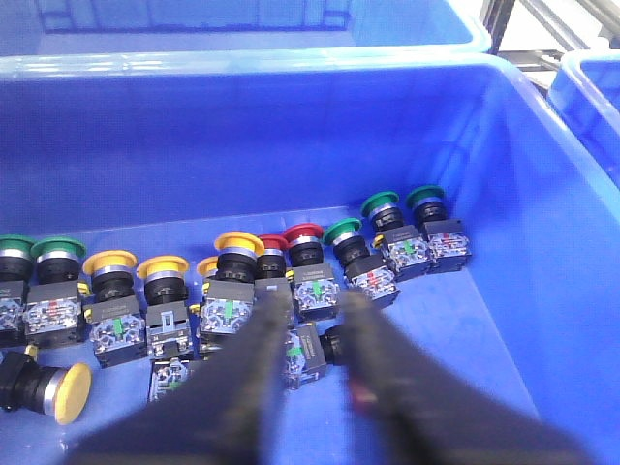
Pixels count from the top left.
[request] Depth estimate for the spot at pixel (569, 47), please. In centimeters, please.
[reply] 81.0
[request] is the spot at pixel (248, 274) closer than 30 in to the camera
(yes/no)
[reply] yes
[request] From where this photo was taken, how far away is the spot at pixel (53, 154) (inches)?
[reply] 13.4
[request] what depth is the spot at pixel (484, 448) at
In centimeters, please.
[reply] 5.6
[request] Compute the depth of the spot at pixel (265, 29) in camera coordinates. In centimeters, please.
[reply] 65.2
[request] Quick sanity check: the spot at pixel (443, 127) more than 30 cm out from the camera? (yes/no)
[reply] yes
